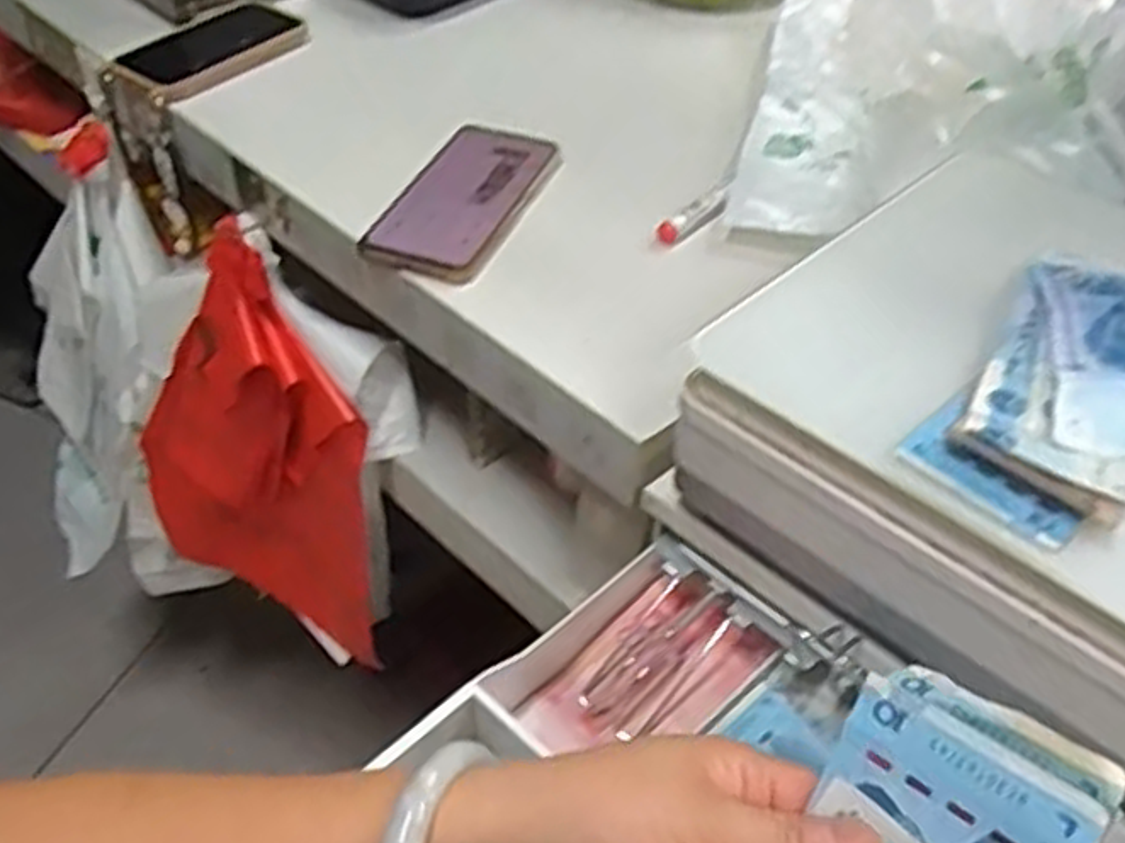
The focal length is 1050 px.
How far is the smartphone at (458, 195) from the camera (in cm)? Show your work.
Edge pixels: (360, 253), (557, 145)
Actual size across the line of sight: about 14.7 cm
Size in pixels = sqrt((557 - 360)^2 + (253 - 145)^2) = 225 px
Distance = focal length * actual size / size in pixels = 1050 * 14.7 / 225 = 68.6 cm
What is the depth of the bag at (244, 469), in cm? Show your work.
Edge pixels: (232, 218), (375, 666)
Actual size across the line of sight: about 39.1 cm
Size in pixels = sqrt((375 - 232)^2 + (666 - 218)^2) = 470 px
Distance = focal length * actual size / size in pixels = 1050 * 39.1 / 470 = 87.4 cm
